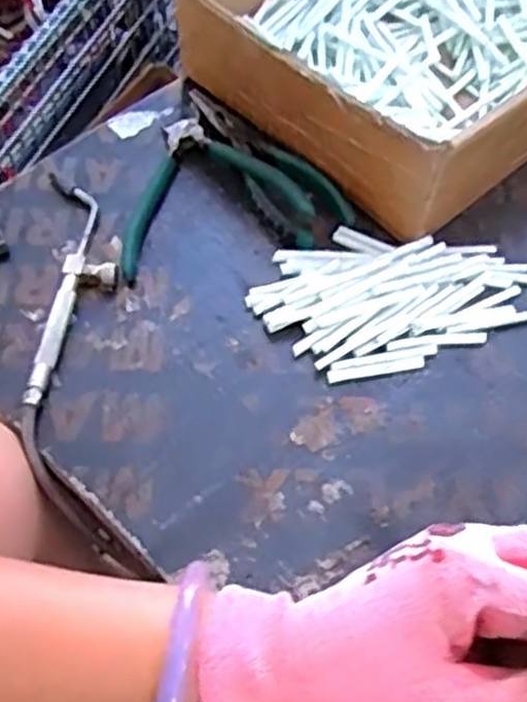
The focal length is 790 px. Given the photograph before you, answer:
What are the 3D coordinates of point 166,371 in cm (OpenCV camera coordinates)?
(-5.8, 1.2, 46.9)

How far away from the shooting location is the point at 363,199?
520mm

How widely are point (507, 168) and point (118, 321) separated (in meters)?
0.282

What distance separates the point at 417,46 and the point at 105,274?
0.985 ft

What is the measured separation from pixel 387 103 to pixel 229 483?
0.964 ft

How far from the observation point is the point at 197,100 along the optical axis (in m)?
0.573

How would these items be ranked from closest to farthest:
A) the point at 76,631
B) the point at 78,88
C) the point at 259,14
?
1. the point at 76,631
2. the point at 259,14
3. the point at 78,88

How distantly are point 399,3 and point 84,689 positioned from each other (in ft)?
1.793

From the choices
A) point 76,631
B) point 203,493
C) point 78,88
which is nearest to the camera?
point 76,631

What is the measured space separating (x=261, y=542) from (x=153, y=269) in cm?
19.2

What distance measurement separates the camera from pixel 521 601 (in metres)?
0.245

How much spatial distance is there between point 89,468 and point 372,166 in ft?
0.837

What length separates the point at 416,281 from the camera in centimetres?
48.6

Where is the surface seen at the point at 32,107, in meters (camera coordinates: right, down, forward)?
(-0.279, -0.294, 0.968)

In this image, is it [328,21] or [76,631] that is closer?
[76,631]

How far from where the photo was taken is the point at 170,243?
52.0 centimetres

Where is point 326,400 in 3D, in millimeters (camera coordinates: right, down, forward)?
(37, 29, 461)

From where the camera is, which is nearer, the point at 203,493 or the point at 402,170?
the point at 203,493

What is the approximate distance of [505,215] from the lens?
54.3cm

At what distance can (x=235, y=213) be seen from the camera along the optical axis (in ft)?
1.745

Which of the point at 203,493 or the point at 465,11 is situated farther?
the point at 465,11

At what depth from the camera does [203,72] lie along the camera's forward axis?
0.566 meters

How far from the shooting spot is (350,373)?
46.9cm
